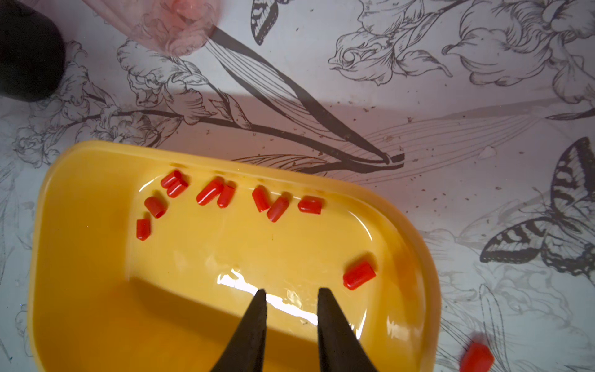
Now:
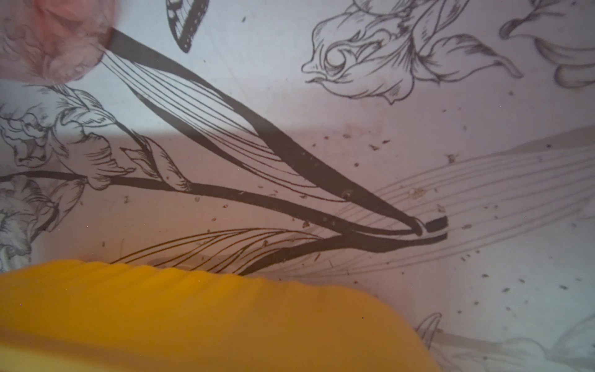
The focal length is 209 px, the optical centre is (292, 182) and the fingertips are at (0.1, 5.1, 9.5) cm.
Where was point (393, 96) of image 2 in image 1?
[380, 81]
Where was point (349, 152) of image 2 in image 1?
[351, 111]
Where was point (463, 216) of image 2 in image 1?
[413, 154]
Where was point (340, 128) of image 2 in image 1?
[347, 97]
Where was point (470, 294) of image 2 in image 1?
[414, 201]
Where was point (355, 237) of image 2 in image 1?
[349, 163]
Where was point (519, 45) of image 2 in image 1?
[452, 59]
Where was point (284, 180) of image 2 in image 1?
[310, 126]
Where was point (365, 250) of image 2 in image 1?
[354, 171]
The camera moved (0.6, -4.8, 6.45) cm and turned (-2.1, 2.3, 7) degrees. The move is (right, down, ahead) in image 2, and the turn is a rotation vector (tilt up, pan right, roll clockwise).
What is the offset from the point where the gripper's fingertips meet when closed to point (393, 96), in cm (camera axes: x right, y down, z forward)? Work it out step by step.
Same point in image 1: (380, 81)
Lens distortion: small
Without the rotation = (380, 81) rotated by (2.1, -2.3, -7) degrees = (359, 63)
Parallax in x = 359 - 393 = -34 px
Pixels from centre = 359 - 292 = 67 px
Depth = (focal length · move right - pixels from centre · move ahead) / parallax = (209 · 0.6 - 67 · 6.45) / (-34) = (125.4 - 432.15) / (-34) = -306.75 / (-34) = 9.0 cm
Right of the camera ≈ 4.4 cm
Down from the camera ≈ -3.5 cm
Offset = (right, down, depth) - fingertips = (4.4, -3.5, 9.0) - (0.1, 5.1, 9.5) = (4.3, -8.6, -0.5) cm
Is that point where the fingertips would close? no
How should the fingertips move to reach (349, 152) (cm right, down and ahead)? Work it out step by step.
Same point in image 1: (351, 111)
Lens distortion: small, but non-square pixels can throw off triangulation
Estimated depth ≈ 9.4 cm
Right of the camera = (x - centre x) · depth / focal length = (349 - 292) · 9.4 / 209 = 2.6 cm
Down from the camera = (y - centre y) · depth / focal length = (152 - 182) · 9.4 / 209 = -1.3 cm
Offset = (right, down, depth) - fingertips = (2.6, -1.3, 9.4) - (0.1, 5.1, 9.5) = (2.5, -6.4, -0.1) cm
Is that point where the fingertips would close? no
